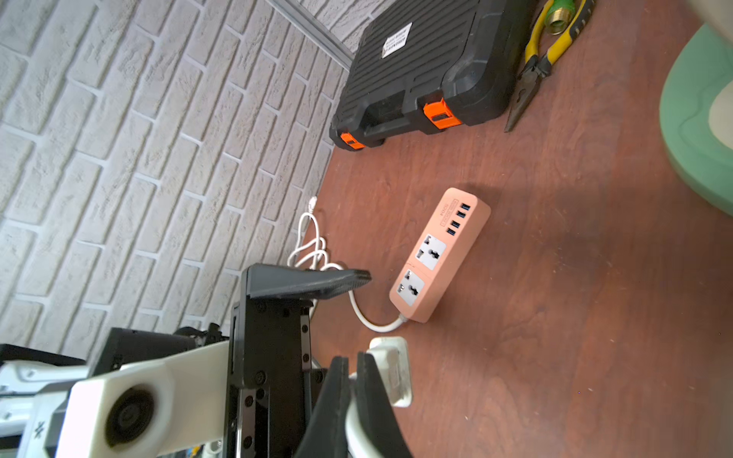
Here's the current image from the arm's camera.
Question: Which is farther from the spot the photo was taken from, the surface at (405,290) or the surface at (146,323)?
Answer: The surface at (146,323), it's more distant.

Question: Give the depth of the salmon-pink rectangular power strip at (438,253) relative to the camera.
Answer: Somewhere near 30.6 centimetres.

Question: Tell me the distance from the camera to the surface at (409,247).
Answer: Close to 38.8 centimetres.

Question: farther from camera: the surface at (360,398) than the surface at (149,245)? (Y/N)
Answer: N

